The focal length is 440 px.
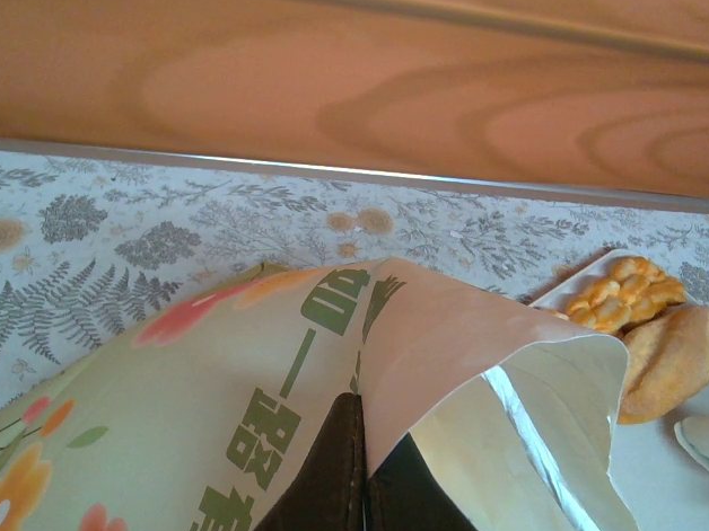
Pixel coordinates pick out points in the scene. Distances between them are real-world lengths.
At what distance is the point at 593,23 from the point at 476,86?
4.98 inches

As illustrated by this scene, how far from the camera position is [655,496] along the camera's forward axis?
354 millimetres

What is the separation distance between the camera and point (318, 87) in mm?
475

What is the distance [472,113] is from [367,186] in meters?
0.151

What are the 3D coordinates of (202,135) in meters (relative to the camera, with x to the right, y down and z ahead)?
(-0.176, -0.150, 0.507)

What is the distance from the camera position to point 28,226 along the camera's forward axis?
0.404 metres

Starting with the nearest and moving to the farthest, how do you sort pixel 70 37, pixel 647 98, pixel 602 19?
pixel 70 37 → pixel 602 19 → pixel 647 98

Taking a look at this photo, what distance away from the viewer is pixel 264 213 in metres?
0.467

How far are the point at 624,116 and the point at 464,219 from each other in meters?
0.245

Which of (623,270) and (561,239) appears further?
(561,239)

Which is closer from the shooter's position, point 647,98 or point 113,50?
point 113,50

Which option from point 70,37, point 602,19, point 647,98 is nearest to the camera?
point 70,37

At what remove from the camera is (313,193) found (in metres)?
0.497

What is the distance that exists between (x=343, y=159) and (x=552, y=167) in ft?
0.932

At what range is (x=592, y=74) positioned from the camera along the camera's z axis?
49.2 cm

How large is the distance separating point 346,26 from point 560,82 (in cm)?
25.4

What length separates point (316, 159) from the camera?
1.795 feet

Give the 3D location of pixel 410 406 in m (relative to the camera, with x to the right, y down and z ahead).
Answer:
(0.010, 0.025, 0.079)

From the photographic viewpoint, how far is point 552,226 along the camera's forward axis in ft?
1.767

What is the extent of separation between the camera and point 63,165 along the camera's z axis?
0.456 m

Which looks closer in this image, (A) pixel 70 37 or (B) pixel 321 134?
(A) pixel 70 37

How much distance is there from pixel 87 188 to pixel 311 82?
0.255 meters

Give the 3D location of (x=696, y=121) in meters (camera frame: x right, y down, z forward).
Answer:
(0.435, -0.184, 0.555)
